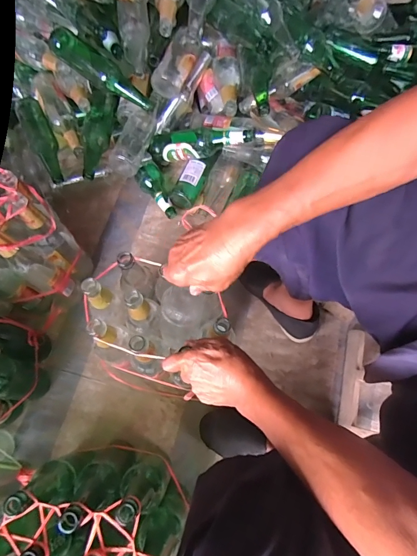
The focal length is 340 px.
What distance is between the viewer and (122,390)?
2.327 feet

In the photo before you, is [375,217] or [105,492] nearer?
[375,217]

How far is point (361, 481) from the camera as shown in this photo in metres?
0.273

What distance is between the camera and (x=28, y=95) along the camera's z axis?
893 millimetres

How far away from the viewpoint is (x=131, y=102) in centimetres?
81.7

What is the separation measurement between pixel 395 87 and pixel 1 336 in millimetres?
1034

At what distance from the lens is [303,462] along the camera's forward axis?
1.028ft

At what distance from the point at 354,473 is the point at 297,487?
0.290 feet

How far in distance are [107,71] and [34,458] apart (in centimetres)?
84.2

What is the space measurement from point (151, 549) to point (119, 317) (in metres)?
0.348

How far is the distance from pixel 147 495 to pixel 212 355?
9.11 inches

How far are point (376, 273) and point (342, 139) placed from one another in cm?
16.8

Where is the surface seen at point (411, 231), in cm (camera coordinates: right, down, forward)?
(21.3, -4.9, 35.5)

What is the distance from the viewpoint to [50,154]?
2.704 feet

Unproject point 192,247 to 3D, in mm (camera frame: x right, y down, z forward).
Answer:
(-17, -33, 370)

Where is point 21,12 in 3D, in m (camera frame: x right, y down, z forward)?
(-0.441, -0.628, 0.799)

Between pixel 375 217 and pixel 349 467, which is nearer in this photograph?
pixel 349 467

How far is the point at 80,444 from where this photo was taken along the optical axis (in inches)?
26.65

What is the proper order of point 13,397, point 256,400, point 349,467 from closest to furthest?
point 349,467
point 256,400
point 13,397

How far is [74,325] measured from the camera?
74.4 centimetres

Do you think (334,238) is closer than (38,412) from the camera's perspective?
Yes

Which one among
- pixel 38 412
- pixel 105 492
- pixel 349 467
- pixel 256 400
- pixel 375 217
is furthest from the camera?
pixel 38 412

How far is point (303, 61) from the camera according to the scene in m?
0.764
